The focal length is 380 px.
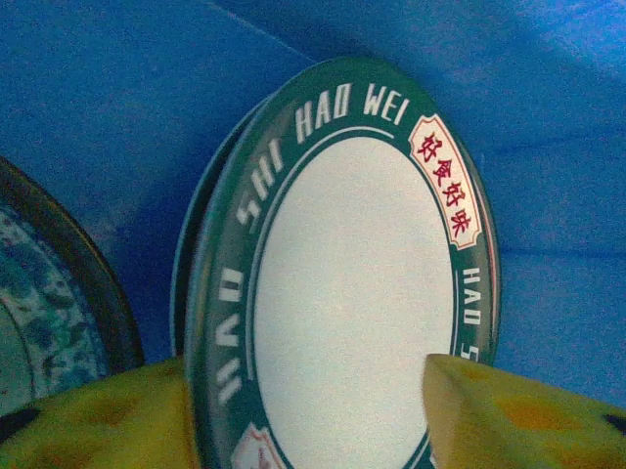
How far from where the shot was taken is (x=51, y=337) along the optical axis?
9.5cm

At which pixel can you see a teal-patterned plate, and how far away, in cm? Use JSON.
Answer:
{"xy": [39, 303], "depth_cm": 9.2}

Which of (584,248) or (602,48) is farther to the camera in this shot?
(584,248)

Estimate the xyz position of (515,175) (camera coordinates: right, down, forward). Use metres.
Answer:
(0.112, -0.032, 0.209)

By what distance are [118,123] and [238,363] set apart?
0.257 feet

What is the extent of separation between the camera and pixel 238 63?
134mm

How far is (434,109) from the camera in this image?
0.539ft

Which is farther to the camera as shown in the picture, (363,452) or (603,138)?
(603,138)

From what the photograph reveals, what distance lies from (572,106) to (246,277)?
0.530 ft

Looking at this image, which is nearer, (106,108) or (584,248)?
(106,108)

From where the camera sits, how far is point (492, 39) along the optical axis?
0.130 m

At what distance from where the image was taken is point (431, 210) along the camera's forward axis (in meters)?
0.179

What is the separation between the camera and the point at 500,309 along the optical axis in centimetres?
20.3

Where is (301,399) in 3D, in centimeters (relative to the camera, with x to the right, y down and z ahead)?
(-0.4, 5.4, 12.4)

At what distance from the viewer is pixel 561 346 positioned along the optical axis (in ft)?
0.607

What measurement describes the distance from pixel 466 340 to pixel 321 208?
11.7 cm

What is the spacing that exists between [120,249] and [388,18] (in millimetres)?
113

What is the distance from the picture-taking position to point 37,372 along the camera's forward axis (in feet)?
0.310
